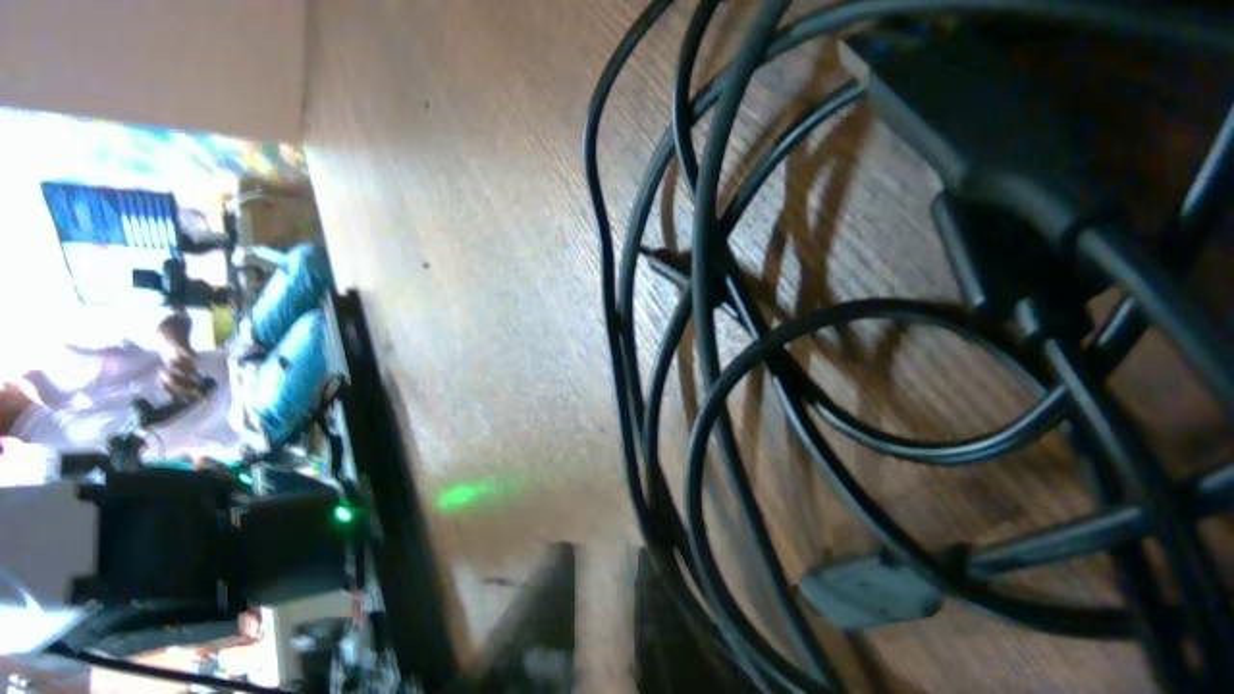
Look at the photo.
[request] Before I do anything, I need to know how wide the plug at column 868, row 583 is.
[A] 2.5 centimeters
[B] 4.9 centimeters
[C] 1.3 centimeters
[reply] [C]
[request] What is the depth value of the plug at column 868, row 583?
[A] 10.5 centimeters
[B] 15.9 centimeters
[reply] [A]
